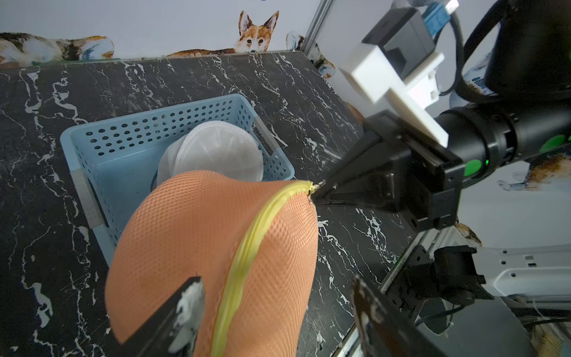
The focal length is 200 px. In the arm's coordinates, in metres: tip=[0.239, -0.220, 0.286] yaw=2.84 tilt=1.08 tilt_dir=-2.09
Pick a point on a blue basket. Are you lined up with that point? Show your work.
Blue basket: pixel (114, 150)
Where the gripper would land if lowered straight down: (212, 303)
Gap right in the picture ≈ -0.196 m
Gap up in the picture ≈ 0.199 m
Picture right, in the arm's axes = (cos(yaw), sin(yaw)) = (cos(2.84), sin(2.84)) = (-0.955, 0.297)
Picture up, in the arm's axes = (-sin(yaw), cos(yaw)) = (-0.297, -0.955)
Move = gap right × picture right + gap up × picture up = -0.196 × (-0.955, 0.297) + 0.199 × (-0.297, -0.955) = (0.128, -0.248) m
Goal = tip + move = (0.239, -0.220) + (0.128, -0.248) = (0.367, -0.468) m
Distance to move = √(0.128² + (-0.248)²) = 0.279 m
Lined up (within 0.02 m)? 0.279 ≥ 0.02, so no
